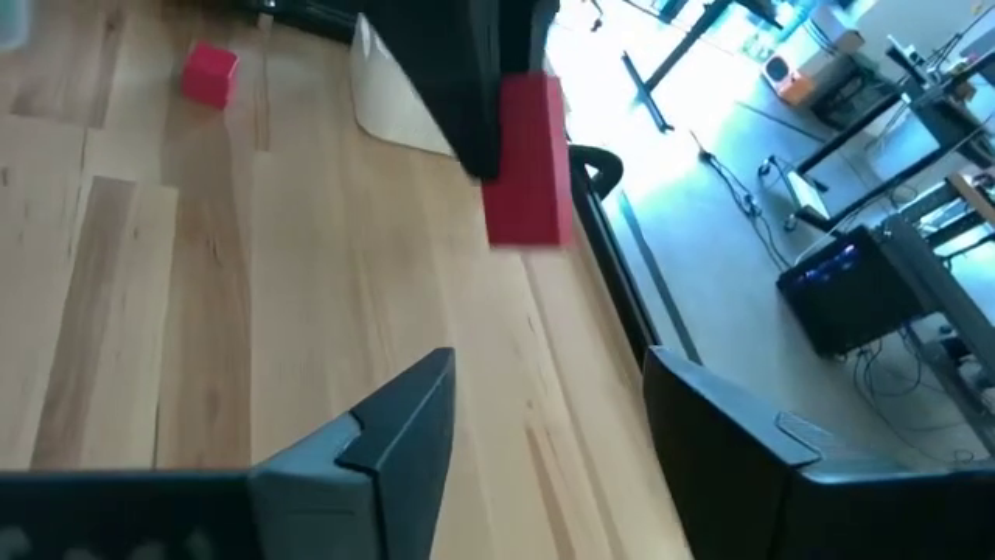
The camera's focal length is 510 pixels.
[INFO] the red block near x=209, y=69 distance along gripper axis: 29.9 cm
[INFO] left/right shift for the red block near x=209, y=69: 22.9 cm left
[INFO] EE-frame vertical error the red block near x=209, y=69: 7.2 cm up
